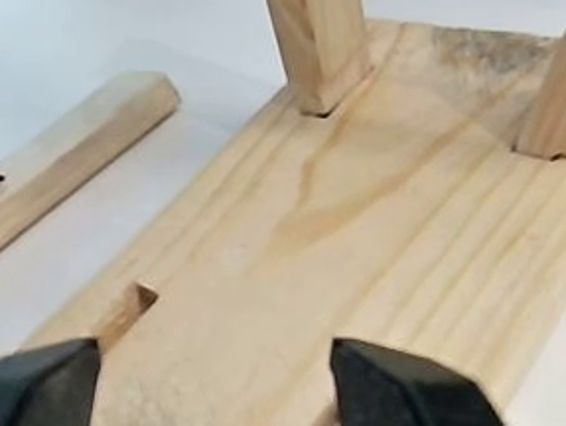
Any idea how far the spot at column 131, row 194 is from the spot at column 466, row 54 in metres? 0.15 metres
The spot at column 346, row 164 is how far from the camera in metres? 0.23 metres
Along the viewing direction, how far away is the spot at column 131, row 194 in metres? 0.28 metres
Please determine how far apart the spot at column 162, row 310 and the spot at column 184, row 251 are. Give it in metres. 0.03 metres
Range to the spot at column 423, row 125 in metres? 0.24 metres
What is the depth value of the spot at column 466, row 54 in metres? 0.26 metres
